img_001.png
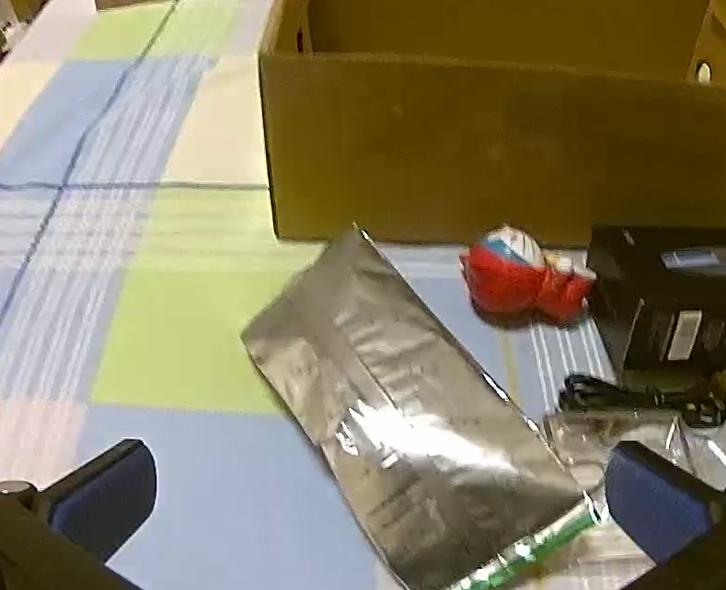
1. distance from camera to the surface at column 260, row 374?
Approx. 346 mm.
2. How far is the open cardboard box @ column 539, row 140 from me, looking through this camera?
Approx. 344 mm.
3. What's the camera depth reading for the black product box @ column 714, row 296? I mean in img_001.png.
Approx. 308 mm.
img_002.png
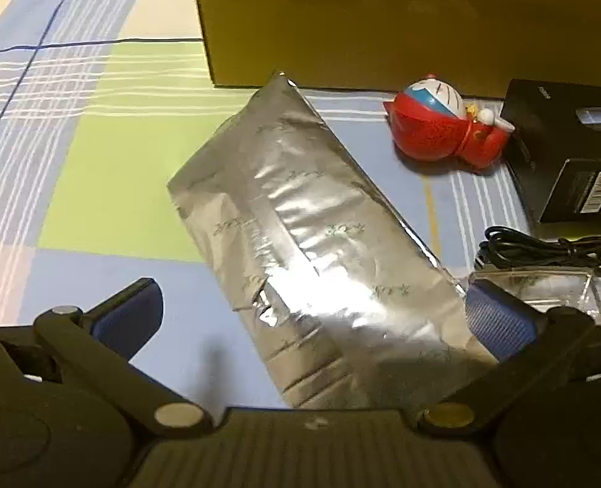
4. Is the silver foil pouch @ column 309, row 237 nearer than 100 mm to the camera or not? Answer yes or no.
No.
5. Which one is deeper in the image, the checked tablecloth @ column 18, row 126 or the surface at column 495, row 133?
The checked tablecloth @ column 18, row 126.
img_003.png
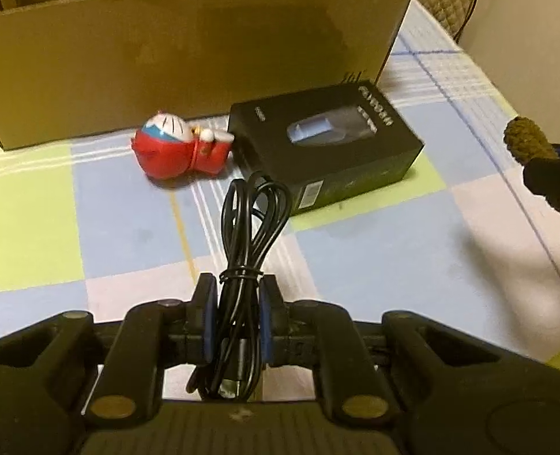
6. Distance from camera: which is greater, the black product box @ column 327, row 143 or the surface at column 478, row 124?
The surface at column 478, row 124.
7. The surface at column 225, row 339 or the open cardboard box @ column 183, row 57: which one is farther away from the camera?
The open cardboard box @ column 183, row 57.
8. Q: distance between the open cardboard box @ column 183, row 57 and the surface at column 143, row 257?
Approx. 139 mm.
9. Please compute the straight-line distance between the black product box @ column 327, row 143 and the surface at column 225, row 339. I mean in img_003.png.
Approx. 187 mm.
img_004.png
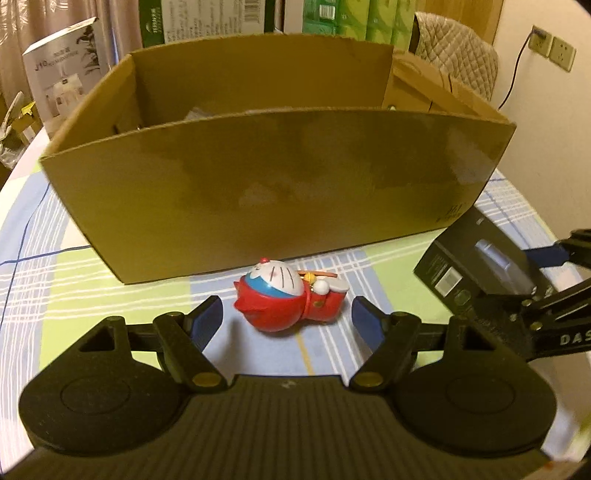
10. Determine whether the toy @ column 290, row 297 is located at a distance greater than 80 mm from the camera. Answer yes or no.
Yes.
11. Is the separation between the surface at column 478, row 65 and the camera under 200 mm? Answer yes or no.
No.
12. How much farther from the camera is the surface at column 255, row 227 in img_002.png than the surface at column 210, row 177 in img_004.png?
61 mm.
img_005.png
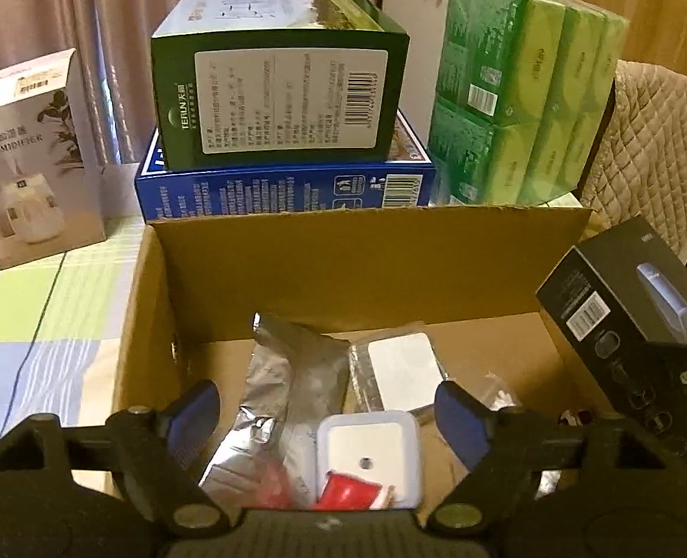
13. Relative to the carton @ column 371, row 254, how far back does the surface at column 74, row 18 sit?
Approx. 648 mm.
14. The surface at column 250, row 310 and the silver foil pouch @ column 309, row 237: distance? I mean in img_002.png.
Approx. 38 mm.
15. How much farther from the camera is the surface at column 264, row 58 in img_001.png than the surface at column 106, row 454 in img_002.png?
261 mm.
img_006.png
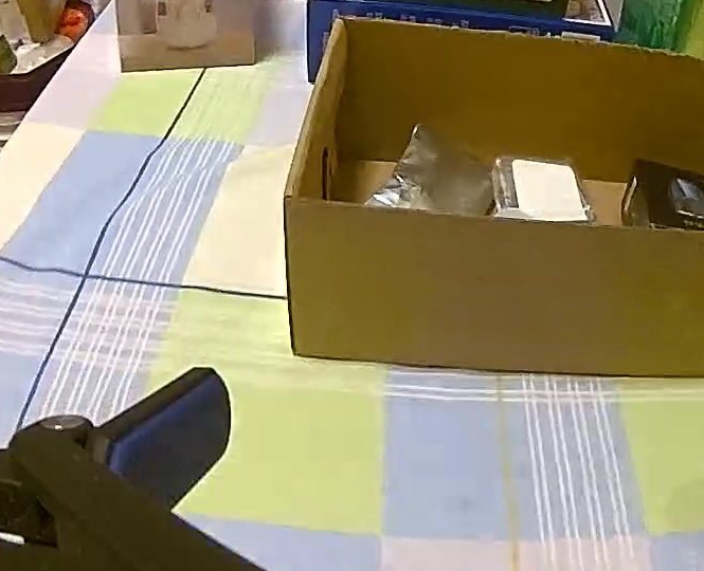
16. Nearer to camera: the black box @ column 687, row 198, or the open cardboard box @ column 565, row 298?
The open cardboard box.
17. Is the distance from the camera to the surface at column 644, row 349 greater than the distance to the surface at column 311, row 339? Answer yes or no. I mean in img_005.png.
No.
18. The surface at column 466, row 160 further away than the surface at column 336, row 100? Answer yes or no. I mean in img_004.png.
No.
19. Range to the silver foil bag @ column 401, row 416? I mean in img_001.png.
Approx. 283 mm.
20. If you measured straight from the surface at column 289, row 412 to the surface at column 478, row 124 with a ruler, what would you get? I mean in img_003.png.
Approx. 418 mm.
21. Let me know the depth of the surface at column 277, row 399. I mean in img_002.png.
Approx. 201 mm.
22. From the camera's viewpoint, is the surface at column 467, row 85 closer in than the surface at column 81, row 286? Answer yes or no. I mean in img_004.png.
No.
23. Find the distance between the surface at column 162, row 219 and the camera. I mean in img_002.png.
Approx. 240 mm.
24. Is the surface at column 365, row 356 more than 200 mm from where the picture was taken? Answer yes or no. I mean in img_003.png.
No.
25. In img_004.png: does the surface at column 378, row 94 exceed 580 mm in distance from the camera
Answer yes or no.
No.
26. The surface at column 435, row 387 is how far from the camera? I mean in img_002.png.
Approx. 167 mm.
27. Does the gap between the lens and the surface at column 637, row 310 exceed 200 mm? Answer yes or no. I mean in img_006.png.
Yes.
